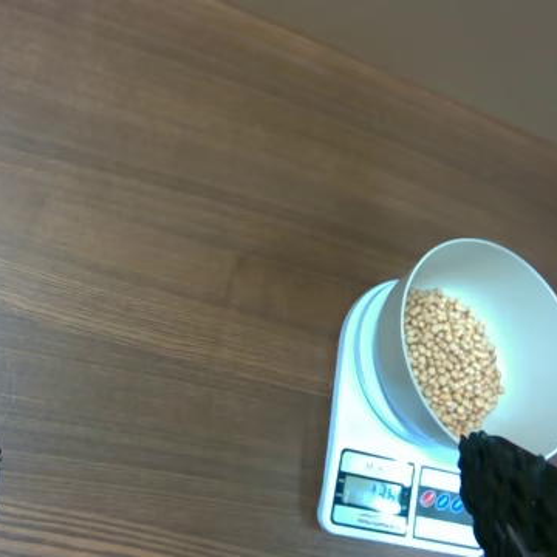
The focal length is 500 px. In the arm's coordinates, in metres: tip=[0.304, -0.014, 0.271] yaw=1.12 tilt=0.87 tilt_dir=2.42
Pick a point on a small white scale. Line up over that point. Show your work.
Small white scale: at (389, 502)
Going straight down, the gripper lands at: (115, 468)
Offset right in the image ≈ 0.209 m
Offset up in the image ≈ -0.022 m
Image right, in the arm's axes = (cos(yaw), sin(yaw)) = (cos(1.12), sin(1.12)) = (0.436, 0.900)
Image up, in the arm's axes = (-sin(yaw), cos(yaw)) = (-0.900, 0.436)
Move = offset right * image right + offset up * image up = 0.209 * (0.436, 0.900) + (-0.022) * (-0.900, 0.436) = (0.111, 0.179) m
New position = tip + move = (0.304, -0.014) + (0.111, 0.179) = (0.415, 0.165) m
Length of the move = sqrt(0.111^2 + 0.179^2) = 0.211 m
Lined up already (within 0.02 m)? 0.211 >= 0.02, so no
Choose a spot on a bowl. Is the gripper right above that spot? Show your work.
Bowl: at (475, 269)
Going straight down, the gripper lands at: (115, 468)
Offset right in the image ≈ 0.269 m
Offset up in the image ≈ 0.156 m
Image right, in the arm's axes = (cos(yaw), sin(yaw)) = (cos(1.12), sin(1.12)) = (0.436, 0.900)
Image up, in the arm's axes = (-sin(yaw), cos(yaw)) = (-0.900, 0.436)
Move = offset right * image right + offset up * image up = 0.269 * (0.436, 0.900) + 0.156 * (-0.900, 0.436) = (-0.023, 0.310) m
New position = tip + move = (0.304, -0.014) + (-0.023, 0.310) = (0.281, 0.296) m
Length of the move = sqrt((-0.023)^2 + 0.310^2) = 0.311 m
Lined up (within 0.02 m)? 0.311 >= 0.02, so no
